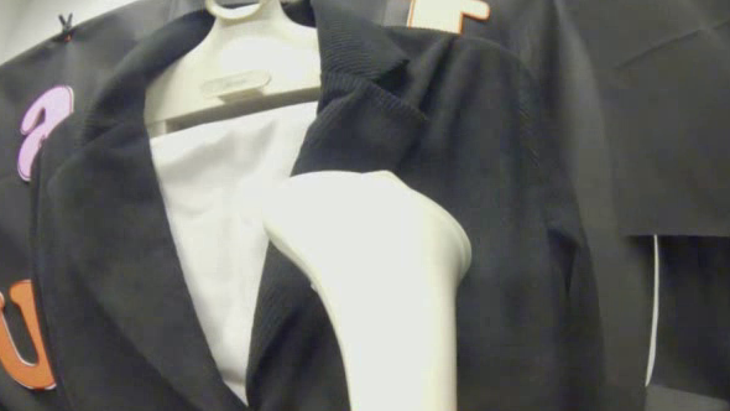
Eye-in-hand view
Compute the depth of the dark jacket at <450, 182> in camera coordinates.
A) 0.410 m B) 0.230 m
B
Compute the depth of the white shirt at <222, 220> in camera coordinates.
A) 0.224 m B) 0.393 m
A
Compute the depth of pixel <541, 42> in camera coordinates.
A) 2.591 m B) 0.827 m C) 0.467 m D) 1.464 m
B
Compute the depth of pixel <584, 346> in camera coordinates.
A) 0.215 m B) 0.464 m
A
